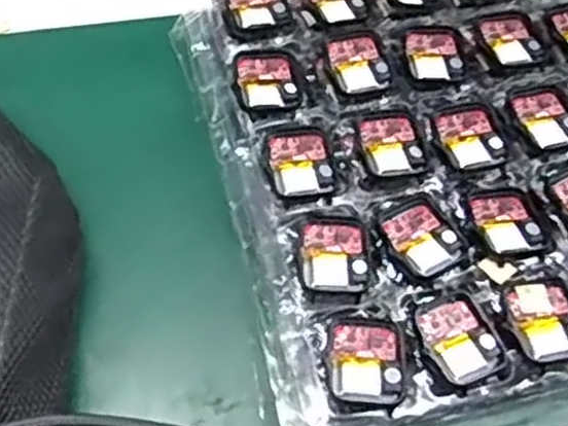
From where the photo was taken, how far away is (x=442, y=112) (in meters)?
0.45

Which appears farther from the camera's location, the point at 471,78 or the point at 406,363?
the point at 471,78

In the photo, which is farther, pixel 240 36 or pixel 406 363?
pixel 240 36

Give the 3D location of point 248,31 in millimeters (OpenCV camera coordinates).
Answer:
(-21, -108, 453)

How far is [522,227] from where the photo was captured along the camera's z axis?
0.42 meters

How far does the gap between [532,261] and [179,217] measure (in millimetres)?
197

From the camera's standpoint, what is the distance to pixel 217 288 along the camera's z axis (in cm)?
43.8

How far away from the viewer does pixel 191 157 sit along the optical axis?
466 millimetres

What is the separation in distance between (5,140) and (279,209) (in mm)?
144

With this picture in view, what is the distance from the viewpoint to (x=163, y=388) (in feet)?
1.37

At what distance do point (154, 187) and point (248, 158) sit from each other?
7.1 centimetres

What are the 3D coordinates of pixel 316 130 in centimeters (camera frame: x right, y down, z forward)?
(1.8, -4.6, 42.9)

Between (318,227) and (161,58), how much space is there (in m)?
0.16

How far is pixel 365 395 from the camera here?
0.37m

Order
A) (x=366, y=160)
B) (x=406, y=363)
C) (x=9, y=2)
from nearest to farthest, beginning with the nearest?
(x=406, y=363) < (x=366, y=160) < (x=9, y=2)

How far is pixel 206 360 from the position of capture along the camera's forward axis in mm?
422

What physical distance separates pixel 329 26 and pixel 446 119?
90 millimetres

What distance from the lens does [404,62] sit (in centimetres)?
46.0

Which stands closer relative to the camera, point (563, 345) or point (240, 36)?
point (563, 345)

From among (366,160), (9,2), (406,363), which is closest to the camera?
(406,363)

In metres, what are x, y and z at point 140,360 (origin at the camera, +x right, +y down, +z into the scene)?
(-0.078, 0.079, 0.423)

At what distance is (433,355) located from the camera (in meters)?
0.39

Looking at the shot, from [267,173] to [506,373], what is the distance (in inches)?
6.11
